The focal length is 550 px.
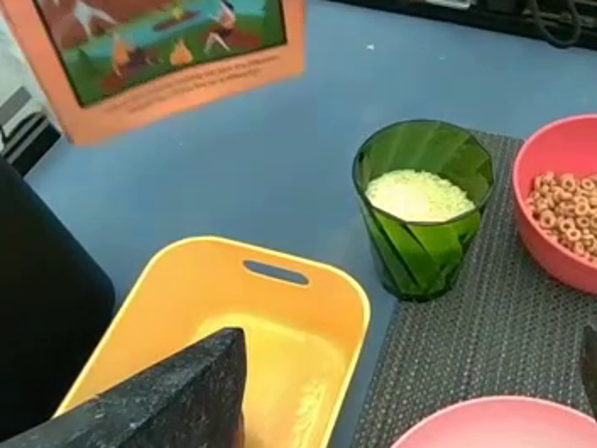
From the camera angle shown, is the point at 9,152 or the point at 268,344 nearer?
the point at 268,344

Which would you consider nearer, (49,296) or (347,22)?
(49,296)

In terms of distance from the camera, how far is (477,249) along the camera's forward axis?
429 mm

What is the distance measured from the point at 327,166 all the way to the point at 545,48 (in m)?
0.288

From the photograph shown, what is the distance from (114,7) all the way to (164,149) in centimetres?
19.7

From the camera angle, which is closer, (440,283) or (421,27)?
(440,283)

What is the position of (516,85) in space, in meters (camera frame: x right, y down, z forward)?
(0.224, -0.143, 0.542)

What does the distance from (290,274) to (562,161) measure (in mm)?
236

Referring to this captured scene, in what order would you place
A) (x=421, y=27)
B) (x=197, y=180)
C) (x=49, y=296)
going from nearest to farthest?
1. (x=49, y=296)
2. (x=197, y=180)
3. (x=421, y=27)

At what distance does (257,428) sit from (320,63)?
0.382 m

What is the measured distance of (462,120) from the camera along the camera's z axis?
20.48 inches

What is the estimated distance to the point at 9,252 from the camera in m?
0.322

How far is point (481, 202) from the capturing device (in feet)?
1.060

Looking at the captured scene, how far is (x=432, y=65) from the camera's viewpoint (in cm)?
57.2

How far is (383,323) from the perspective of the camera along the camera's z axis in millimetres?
403

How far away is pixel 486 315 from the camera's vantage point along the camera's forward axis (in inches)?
15.54

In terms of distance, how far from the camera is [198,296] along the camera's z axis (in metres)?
0.402

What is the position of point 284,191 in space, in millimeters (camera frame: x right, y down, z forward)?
(-10, -28, 492)

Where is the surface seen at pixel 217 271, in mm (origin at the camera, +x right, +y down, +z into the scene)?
(-54, 33, 388)

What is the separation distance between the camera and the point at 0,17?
0.328m

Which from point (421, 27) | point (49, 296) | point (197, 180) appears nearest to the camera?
point (49, 296)

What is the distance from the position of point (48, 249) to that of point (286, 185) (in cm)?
20.8

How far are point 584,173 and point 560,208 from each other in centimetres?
4.9
